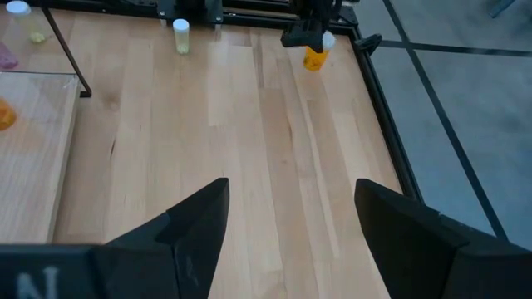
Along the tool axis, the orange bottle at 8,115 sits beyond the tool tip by 23.4cm.
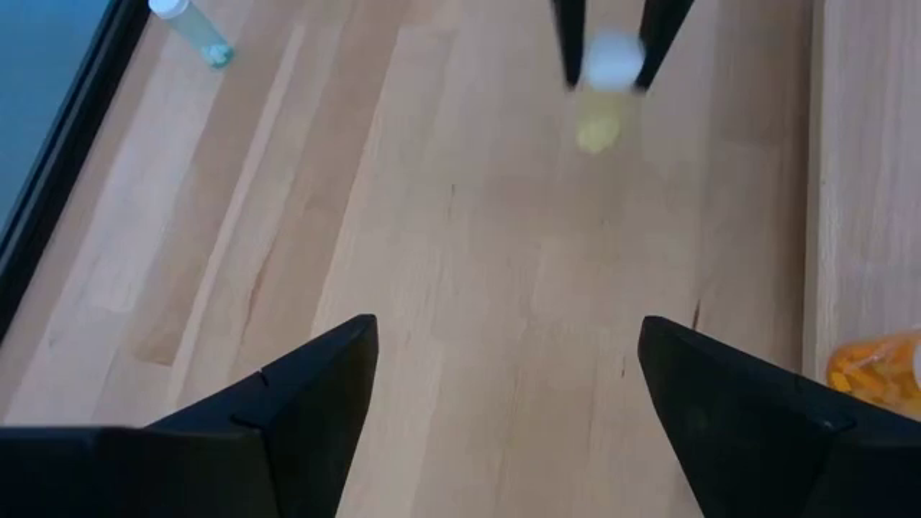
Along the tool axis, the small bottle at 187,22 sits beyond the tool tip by 29.0cm.
